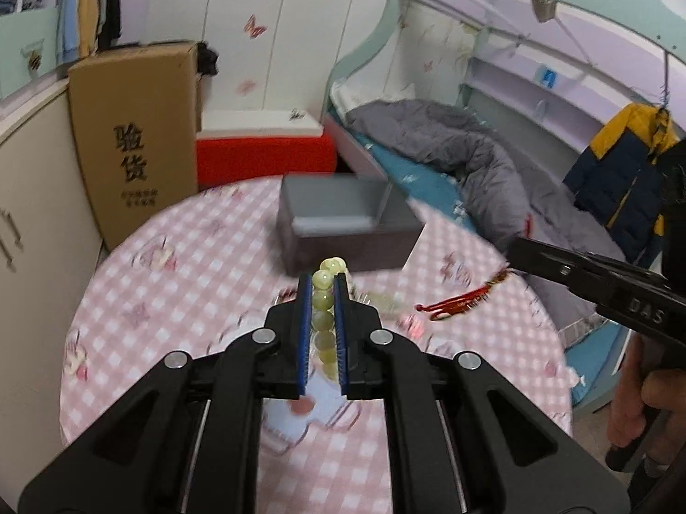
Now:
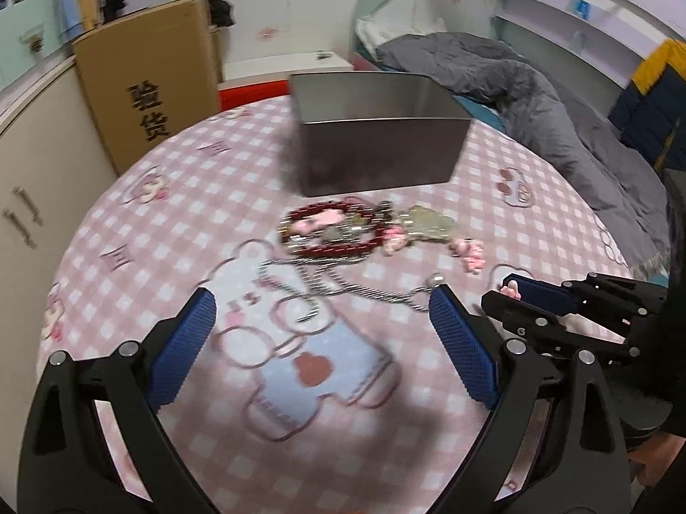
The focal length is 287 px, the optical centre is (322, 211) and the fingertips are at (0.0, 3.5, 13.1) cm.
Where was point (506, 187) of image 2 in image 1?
[447, 272]
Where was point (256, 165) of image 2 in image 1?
[249, 247]
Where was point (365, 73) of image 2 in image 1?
[341, 177]
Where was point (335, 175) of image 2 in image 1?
[313, 262]
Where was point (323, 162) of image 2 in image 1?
[305, 254]
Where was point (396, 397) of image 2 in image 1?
[359, 423]
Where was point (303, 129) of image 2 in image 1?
[294, 236]
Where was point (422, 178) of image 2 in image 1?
[381, 264]
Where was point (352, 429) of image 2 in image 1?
[330, 444]
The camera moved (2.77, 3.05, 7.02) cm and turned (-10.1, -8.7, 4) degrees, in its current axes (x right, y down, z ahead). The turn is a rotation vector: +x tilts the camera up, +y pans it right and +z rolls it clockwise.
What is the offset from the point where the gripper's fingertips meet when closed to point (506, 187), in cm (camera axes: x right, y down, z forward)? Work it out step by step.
In image 1: (447, 272)
Lens distortion: too large to triangulate
Depth by eye ≈ 24.4 cm
Right of the camera ≈ 18.4 cm
Down from the camera ≈ -2.3 cm
Offset = (right, down, depth) − fingertips = (18.4, -2.3, 24.4) − (0.0, 3.5, 13.1) = (18.4, -5.8, 11.3) cm
Would closing now pinch that exact spot? no
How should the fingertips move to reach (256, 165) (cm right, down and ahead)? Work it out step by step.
In image 1: (249, 247)
Lens distortion: small
Without the rotation = (249, 247) rotated by (10.1, 8.7, -4) degrees = (295, 199)
Shift in x = 295 − 256 = 39 px
Pixels from centre = 295 − 322 = -27 px
Depth = (focal length × move right − pixels from centre × move ahead) ÷ shift = (287 × 2.77 − (-27) × 7.02) ÷ 39 = (794.99 − (-189.54)) ÷ 39 = 984.53 ÷ 39 = 25.2 cm
Right of the camera ≈ -6.1 cm
Down from the camera ≈ -4.1 cm
Offset = (right, down, depth) − fingertips = (-6.1, -4.1, 25.2) − (0.0, 3.5, 13.1) = (-6.1, -7.6, 12.1) cm
Would closing now pinch that exact spot? no
